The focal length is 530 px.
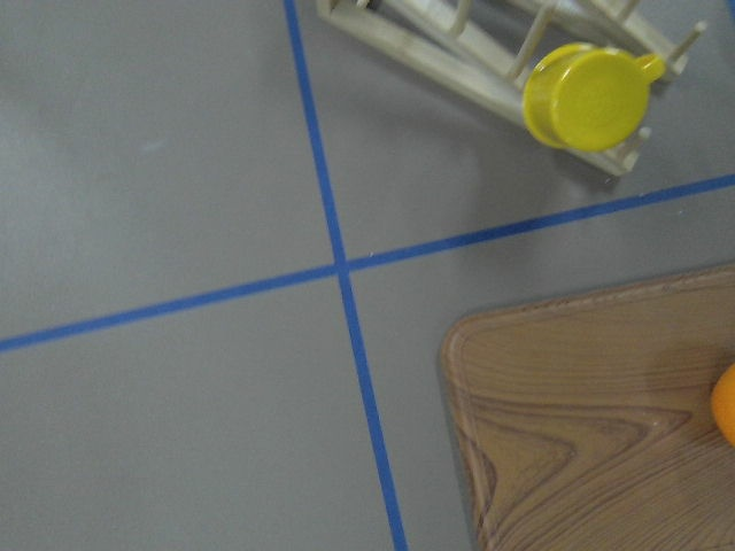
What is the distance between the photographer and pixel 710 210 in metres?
0.45

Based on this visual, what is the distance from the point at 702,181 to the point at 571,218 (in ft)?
0.39

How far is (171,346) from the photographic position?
1.423 feet

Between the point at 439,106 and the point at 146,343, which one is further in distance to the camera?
the point at 439,106

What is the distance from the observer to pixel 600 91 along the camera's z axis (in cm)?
35.9

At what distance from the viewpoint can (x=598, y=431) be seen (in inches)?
16.02

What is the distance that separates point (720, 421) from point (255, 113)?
44.1cm

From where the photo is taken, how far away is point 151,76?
0.47m

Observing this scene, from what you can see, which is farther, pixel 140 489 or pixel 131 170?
pixel 131 170

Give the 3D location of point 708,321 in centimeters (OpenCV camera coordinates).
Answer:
(26.8, 3.5, 41.9)

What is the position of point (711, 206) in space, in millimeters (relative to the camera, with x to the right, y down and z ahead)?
(290, -61, 449)

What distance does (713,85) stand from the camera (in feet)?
1.53

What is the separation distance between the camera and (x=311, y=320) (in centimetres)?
43.6

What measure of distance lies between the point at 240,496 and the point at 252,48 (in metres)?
0.38

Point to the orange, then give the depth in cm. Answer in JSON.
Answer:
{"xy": [726, 404], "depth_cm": 38.3}

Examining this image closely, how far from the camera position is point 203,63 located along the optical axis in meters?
0.47

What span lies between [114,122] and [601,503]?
502 millimetres
